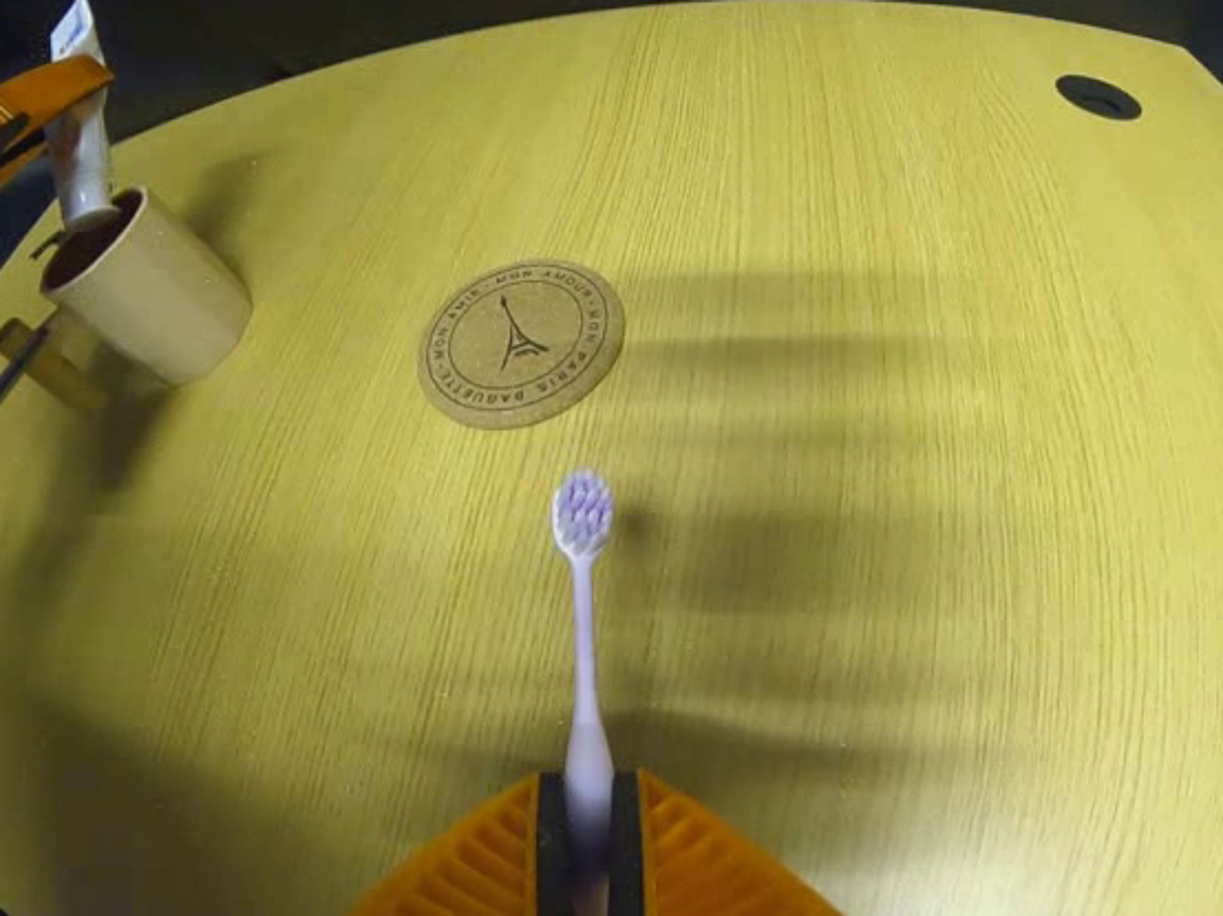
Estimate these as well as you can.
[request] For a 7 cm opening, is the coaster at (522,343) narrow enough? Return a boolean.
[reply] False
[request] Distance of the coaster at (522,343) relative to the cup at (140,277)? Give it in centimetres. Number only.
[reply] 19.9
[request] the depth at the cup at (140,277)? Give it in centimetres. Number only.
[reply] 29.7
